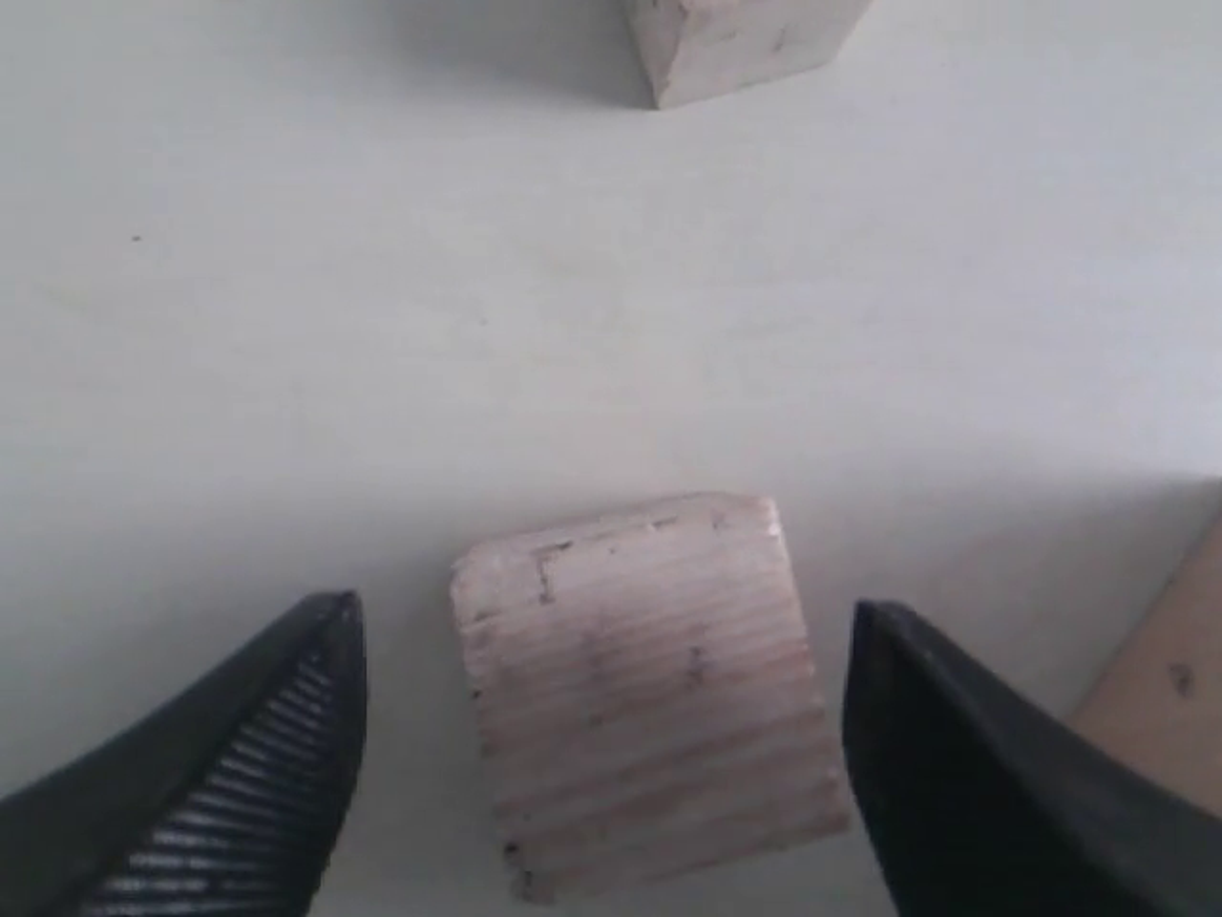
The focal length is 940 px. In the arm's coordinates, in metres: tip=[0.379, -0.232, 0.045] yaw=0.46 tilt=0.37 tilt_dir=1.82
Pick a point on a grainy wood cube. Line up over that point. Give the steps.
Grainy wood cube: pixel (652, 688)
Where the gripper would land: (609, 633)
Gap right in the image ≈ 0.006 m
Gap up in the image ≈ -0.008 m
Image right, in the arm's axes = (cos(yaw), sin(yaw)) = (cos(0.46), sin(0.46)) = (0.896, 0.444)
Image up, in the arm's axes = (-sin(yaw), cos(yaw)) = (-0.444, 0.896)
Move = gap right × image right + gap up × image up = 0.006 × (0.896, 0.444) + (-0.008) × (-0.444, 0.896) = (0.009, -0.005) m
Goal = tip + move = (0.379, -0.232) + (0.009, -0.005) = (0.388, -0.237) m
Distance to move = √(0.009² + (-0.005)²) = 0.010 m
Lined up before the move (within 0.02 m)? 0.010 < 0.02, so yes
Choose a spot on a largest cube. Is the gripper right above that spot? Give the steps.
Largest cube: pixel (743, 39)
Where the gripper would land: (609, 633)
Gap right in the image ≈ 0.027 m
Gap up in the image ≈ 0.099 m
Image right, in the arm's axes = (cos(yaw), sin(yaw)) = (cos(0.46), sin(0.46)) = (0.896, 0.444)
Image up, in the arm's axes = (-sin(yaw), cos(yaw)) = (-0.444, 0.896)
Move = gap right × image right + gap up × image up = 0.027 × (0.896, 0.444) + 0.099 × (-0.444, 0.896) = (-0.020, 0.101) m
Goal = tip + move = (0.379, -0.232) + (-0.020, 0.101) = (0.359, -0.131) m
Distance to move = √((-0.020)² + 0.101²) = 0.103 m
Lined up (within 0.02 m)? 0.103 ≥ 0.02, so no
